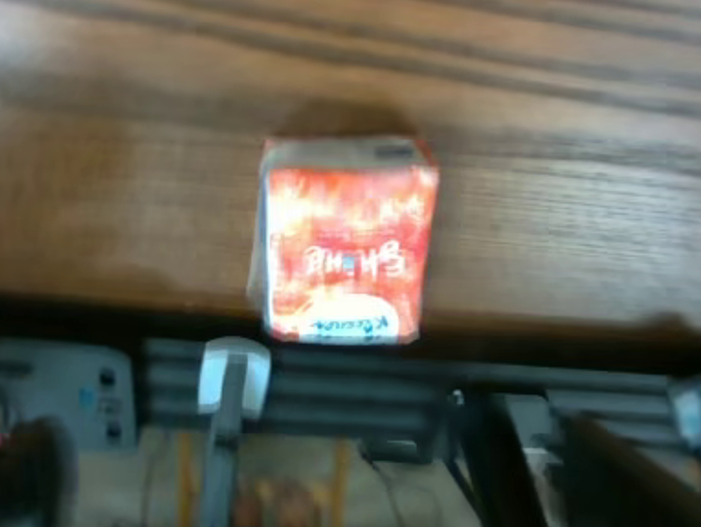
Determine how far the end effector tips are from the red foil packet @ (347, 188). approximately 9.8 cm
